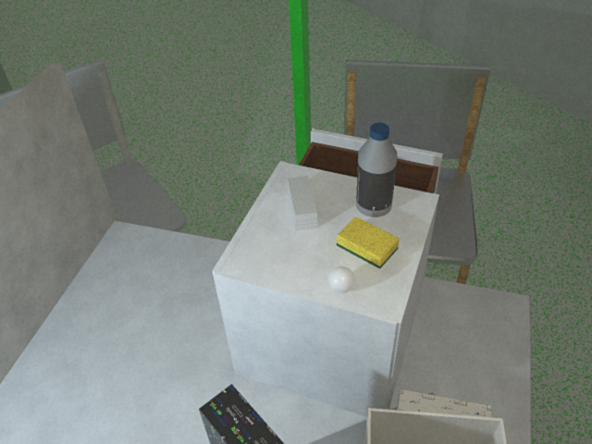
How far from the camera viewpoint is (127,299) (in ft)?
4.143

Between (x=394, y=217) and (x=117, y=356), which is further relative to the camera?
(x=117, y=356)

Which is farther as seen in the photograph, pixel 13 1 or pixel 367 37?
pixel 13 1

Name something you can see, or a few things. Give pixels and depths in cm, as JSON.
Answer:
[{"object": "bottle", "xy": [376, 173], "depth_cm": 91.2}, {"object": "sponge", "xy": [367, 242], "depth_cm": 90.5}]

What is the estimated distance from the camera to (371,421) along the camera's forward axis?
2.954ft

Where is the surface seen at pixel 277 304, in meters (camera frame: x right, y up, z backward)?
(-0.030, -0.130, -0.902)

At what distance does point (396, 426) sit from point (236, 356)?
0.324 meters

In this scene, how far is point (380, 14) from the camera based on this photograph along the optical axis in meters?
3.748

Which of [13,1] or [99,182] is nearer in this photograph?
[99,182]

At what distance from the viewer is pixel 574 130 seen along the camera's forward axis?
2.822 meters

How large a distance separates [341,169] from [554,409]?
117.1cm

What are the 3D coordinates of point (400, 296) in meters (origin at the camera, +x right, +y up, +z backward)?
(0.157, -0.111, -0.859)

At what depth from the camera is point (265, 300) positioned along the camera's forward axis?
0.905 metres

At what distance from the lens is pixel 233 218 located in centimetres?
248.0

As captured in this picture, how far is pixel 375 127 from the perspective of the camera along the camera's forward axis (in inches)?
35.04

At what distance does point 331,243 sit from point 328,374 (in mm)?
232

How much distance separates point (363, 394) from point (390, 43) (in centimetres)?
291.4

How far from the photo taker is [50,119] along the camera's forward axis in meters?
1.141
